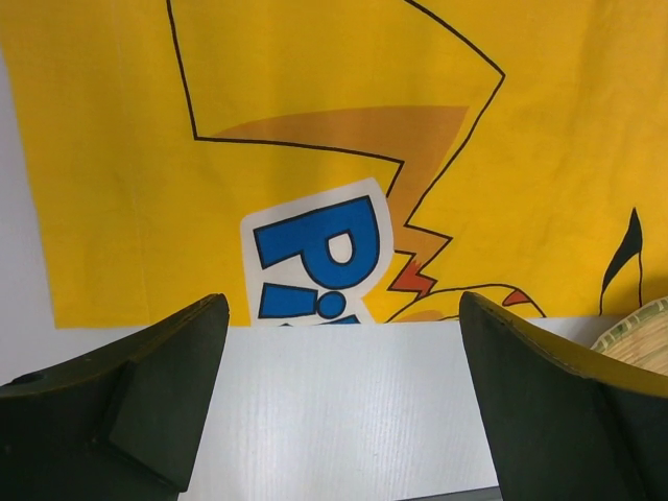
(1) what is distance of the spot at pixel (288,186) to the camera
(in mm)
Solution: 206mm or so.
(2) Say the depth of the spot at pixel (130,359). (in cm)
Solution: Around 8.5cm.
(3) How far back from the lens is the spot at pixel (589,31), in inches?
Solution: 8.0in from the camera.
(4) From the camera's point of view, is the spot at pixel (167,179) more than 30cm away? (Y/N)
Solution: N
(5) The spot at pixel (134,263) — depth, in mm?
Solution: The camera is 207mm from the spot at pixel (134,263).
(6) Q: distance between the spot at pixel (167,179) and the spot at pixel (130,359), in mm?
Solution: ~129mm
